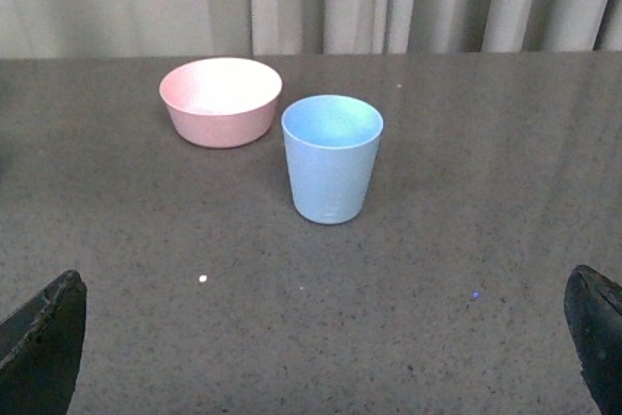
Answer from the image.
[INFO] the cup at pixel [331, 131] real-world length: 0.105 m
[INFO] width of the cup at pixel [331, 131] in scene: 0.065 m
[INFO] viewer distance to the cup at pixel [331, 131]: 0.484 m
